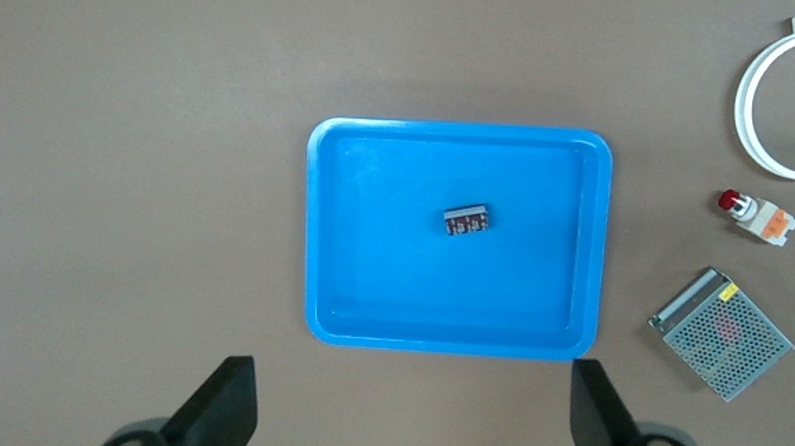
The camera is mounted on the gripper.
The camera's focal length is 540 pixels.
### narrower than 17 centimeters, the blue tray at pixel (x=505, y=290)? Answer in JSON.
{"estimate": false}

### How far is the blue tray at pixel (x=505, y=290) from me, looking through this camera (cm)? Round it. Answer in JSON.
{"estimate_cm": 64}

